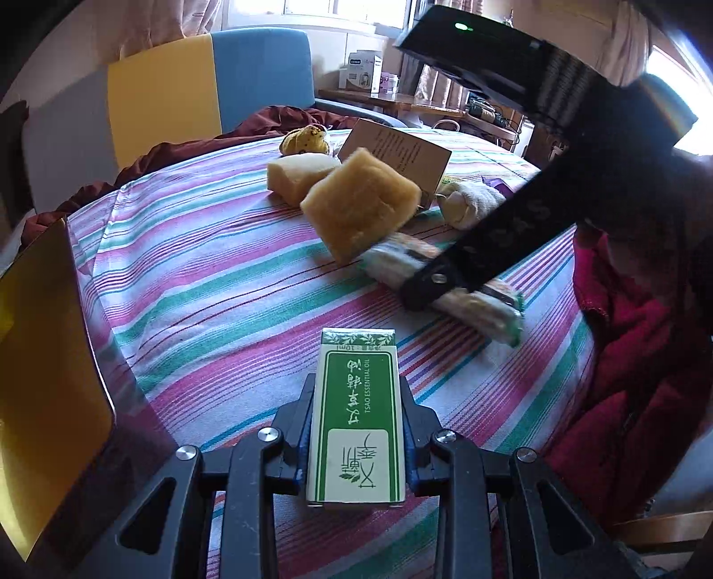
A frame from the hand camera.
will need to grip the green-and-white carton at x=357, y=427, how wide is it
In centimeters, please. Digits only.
3.0

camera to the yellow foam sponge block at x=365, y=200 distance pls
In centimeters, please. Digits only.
15.5

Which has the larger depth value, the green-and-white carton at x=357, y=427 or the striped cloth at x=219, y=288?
striped cloth

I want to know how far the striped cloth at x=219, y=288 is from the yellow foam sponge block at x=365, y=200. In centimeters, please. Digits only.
11.0

